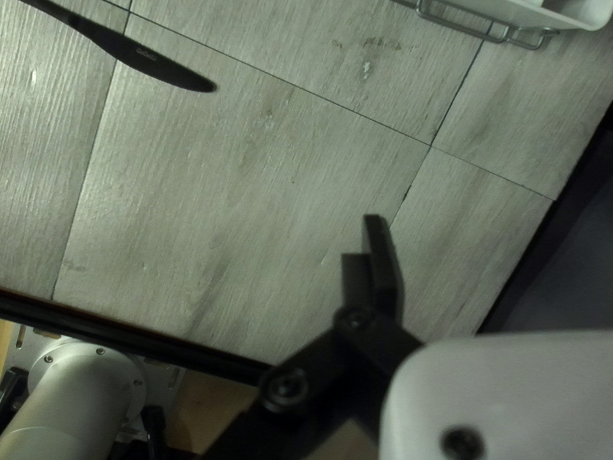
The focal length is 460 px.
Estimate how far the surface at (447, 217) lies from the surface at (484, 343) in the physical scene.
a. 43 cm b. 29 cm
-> a
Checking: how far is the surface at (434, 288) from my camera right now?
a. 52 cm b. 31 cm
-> a
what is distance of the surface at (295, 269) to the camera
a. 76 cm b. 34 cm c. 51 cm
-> c
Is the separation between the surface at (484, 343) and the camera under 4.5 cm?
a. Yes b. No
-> b
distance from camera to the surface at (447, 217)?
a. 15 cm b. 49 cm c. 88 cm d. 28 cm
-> b
